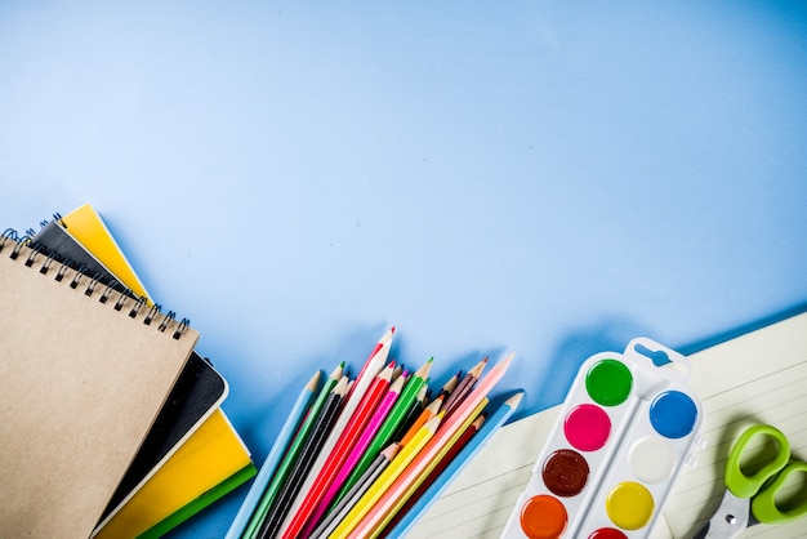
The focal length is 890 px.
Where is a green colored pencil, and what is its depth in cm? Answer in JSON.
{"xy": [388, 426], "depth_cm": 41.4}
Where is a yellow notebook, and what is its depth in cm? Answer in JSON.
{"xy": [102, 245], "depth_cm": 43.8}
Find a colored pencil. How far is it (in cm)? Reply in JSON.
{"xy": [344, 418], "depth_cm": 41.7}
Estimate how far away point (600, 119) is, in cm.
43.8
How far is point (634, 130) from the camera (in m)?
0.44
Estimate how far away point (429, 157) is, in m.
0.44
